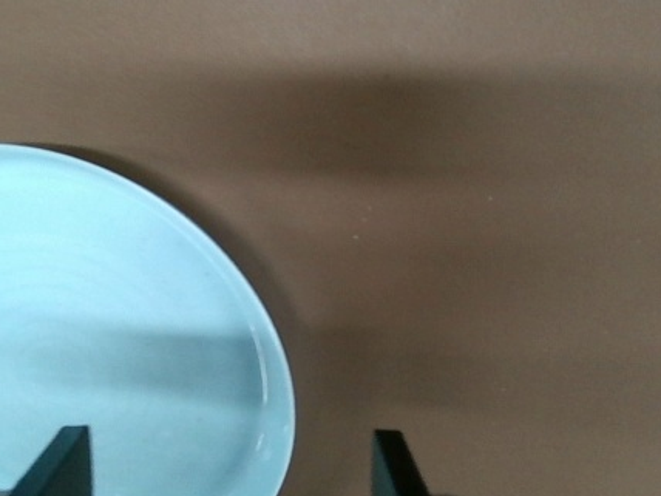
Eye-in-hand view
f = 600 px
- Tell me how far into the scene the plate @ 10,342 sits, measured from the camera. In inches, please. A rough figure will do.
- 8 inches
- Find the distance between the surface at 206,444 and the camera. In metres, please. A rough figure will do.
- 0.23 metres
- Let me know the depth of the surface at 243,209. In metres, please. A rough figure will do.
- 0.20 metres
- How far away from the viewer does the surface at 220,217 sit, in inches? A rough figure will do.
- 8 inches
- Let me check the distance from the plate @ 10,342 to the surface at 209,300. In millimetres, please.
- 81 millimetres
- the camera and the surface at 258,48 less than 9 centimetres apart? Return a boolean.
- False
